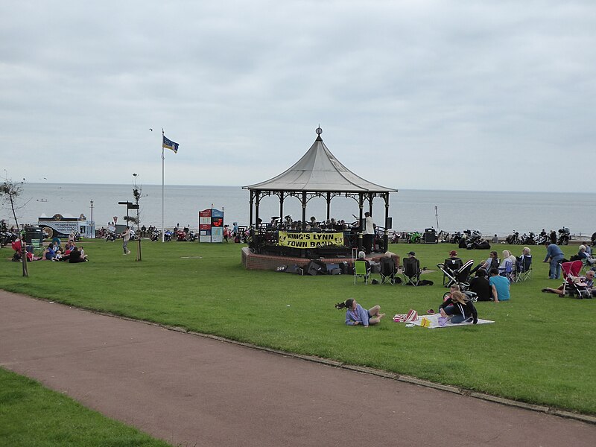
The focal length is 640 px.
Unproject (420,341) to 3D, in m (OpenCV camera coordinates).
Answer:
(2.10, 2.02, 10.91)

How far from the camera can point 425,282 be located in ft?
63.3

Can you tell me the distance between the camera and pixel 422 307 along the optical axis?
14.9 meters

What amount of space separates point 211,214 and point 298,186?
16.9 meters

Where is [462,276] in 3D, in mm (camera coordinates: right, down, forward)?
(4605, 1472, 17844)

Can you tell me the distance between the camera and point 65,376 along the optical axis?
8.88 m

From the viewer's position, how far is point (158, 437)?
6.60 meters

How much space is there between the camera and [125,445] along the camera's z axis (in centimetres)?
630

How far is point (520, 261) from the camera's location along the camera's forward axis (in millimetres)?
20312

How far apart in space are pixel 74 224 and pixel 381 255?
83.4 ft

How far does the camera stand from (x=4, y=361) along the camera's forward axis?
9.71m

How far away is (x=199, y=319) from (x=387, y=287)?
25.8ft

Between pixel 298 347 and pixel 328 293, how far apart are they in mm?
7321

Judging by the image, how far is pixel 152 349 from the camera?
1062 cm

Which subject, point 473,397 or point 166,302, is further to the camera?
point 166,302

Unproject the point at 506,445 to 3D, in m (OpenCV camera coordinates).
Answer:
(2.10, 2.24, 6.42)

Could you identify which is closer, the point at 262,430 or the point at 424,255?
the point at 262,430

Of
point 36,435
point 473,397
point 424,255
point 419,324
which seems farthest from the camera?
point 424,255

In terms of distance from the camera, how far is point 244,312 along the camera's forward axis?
546 inches

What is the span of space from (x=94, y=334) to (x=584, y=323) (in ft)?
31.0

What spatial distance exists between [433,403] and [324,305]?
759 centimetres

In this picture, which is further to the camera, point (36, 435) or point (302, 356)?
point (302, 356)

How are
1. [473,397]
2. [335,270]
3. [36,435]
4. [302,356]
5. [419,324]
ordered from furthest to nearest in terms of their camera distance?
[335,270], [419,324], [302,356], [473,397], [36,435]
